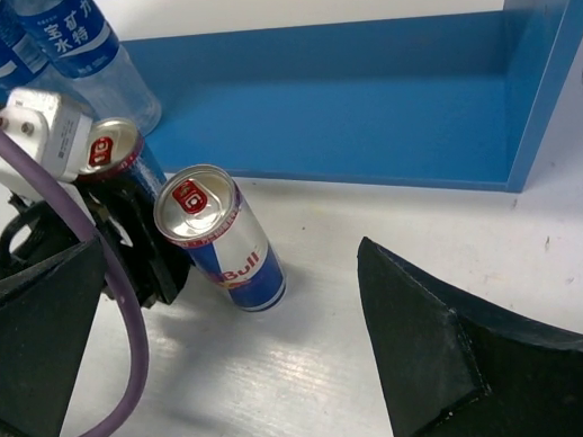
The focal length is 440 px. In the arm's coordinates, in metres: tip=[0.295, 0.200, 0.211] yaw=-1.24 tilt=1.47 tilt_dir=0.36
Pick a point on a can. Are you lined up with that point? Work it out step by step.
Can: at (204, 215)
Where the gripper would land if lowered straight down: (331, 377)
Error right in the picture ~ -0.043 m
Error up in the picture ~ 0.065 m
Picture right, in the arm's axes = (cos(yaw), sin(yaw)) = (cos(-1.24), sin(-1.24)) = (0.325, -0.946)
Picture up, in the arm's axes = (-sin(yaw), cos(yaw)) = (0.946, 0.325)
Move = error right * picture right + error up * picture up = -0.043 * (0.325, -0.946) + 0.065 * (0.946, 0.325) = (0.048, 0.062) m
Goal = tip + move = (0.295, 0.200) + (0.048, 0.062) = (0.343, 0.262) m
Distance to move = sqrt(0.048**2 + 0.062**2) = 0.078 m
Lined up (within 0.02 m)? 0.078 >= 0.02, so no
